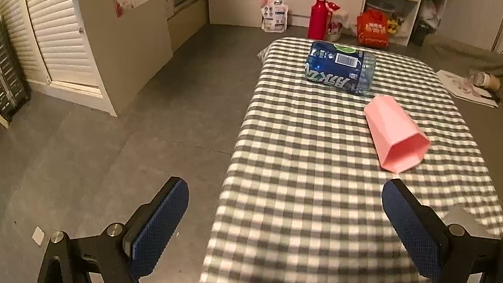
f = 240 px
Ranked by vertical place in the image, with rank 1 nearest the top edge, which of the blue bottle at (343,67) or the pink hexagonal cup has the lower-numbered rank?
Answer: the blue bottle
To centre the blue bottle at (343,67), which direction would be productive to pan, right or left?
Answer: right
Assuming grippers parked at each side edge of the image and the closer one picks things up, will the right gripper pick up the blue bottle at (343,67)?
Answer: yes
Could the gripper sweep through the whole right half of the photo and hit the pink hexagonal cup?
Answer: yes
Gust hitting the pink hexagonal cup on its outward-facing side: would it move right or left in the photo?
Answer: left
